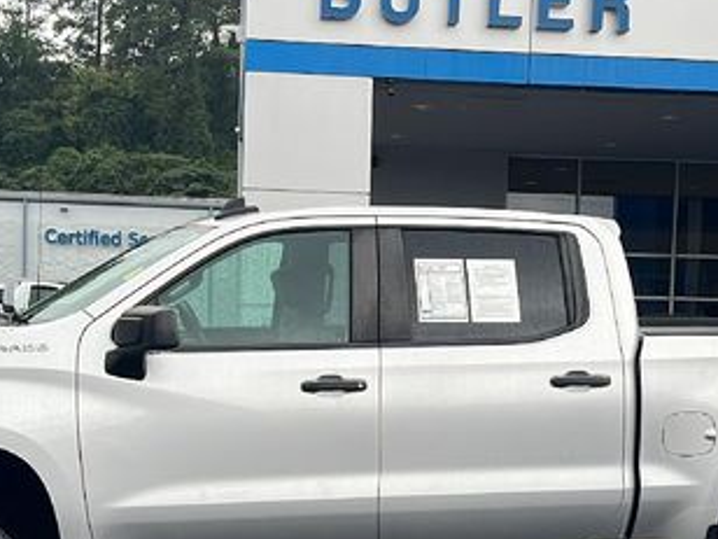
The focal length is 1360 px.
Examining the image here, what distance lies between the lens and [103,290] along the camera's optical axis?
576 centimetres

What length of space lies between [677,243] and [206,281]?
18.7m

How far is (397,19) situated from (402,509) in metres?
9.95

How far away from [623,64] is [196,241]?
10.3 metres

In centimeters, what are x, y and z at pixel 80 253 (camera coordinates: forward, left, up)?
(4481, 913, 52)

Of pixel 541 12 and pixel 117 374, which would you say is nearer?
pixel 117 374

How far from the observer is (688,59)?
15.2 metres

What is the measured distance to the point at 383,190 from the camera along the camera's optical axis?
78.1 feet

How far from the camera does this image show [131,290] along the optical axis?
557cm

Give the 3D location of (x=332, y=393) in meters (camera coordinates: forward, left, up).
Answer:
(5.57, 0.11, -0.51)

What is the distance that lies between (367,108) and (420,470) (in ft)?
31.8

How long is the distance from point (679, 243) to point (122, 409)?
19110mm

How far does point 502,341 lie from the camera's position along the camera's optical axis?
587 centimetres

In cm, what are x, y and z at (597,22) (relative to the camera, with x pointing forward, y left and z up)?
(1507, -261, 269)

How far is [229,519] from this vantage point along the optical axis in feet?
17.9

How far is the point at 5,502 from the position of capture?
5652mm

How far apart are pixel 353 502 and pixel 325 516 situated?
0.13m

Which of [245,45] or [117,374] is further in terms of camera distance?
[245,45]

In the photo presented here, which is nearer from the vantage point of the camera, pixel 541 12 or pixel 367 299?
pixel 367 299

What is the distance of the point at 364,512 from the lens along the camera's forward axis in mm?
5591

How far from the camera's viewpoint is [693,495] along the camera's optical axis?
5.95 metres
